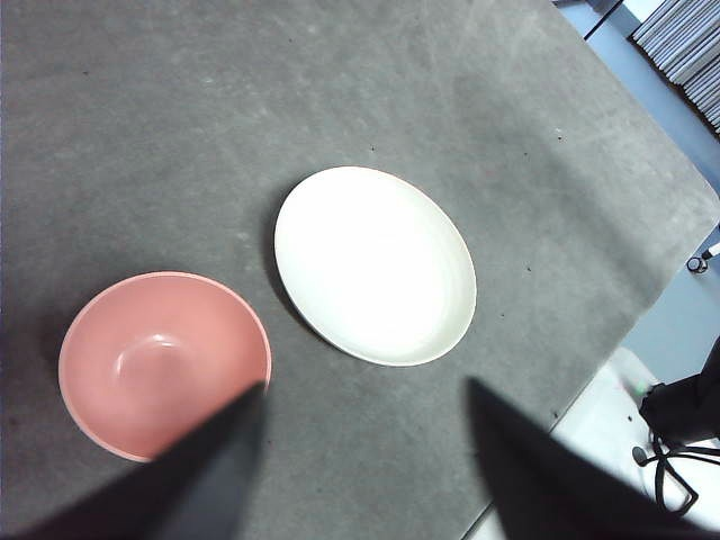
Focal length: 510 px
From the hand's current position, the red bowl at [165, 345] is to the left.
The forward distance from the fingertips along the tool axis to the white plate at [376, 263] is 13.6 in.
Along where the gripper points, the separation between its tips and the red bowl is 8.5 in.
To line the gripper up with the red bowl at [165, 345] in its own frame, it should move 5.7 in to the left and 4.2 in down.
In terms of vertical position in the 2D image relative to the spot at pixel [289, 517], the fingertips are further up.
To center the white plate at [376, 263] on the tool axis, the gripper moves 0.2 in to the right and 3.6 in down.
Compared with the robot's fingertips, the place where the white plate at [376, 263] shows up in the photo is higher.
